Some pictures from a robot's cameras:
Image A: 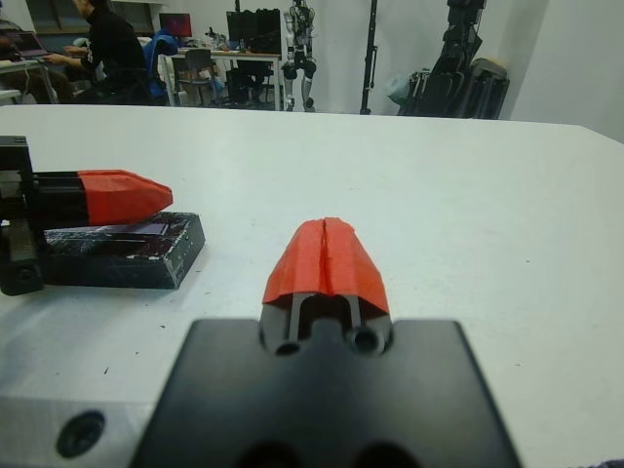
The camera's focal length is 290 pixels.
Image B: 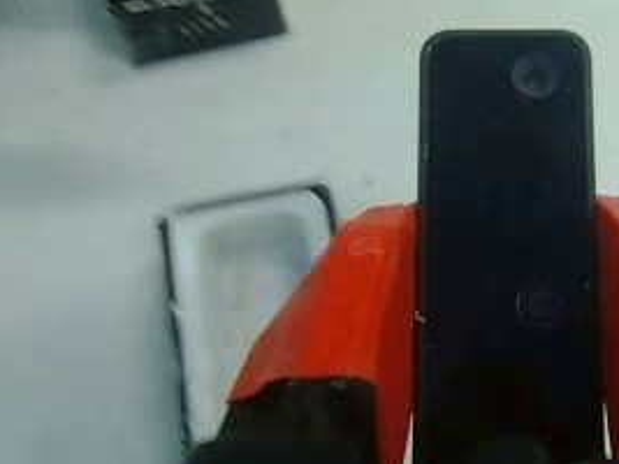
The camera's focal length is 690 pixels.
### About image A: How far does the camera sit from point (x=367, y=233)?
Approximately 0.24 m.

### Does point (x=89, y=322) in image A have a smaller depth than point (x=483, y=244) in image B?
No.

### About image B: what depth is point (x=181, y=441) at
Approximately 0.20 m.

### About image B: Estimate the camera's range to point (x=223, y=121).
Approximately 0.25 m.

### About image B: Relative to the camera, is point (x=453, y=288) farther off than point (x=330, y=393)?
Yes.

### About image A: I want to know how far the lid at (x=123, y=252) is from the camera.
Approximately 0.17 m.

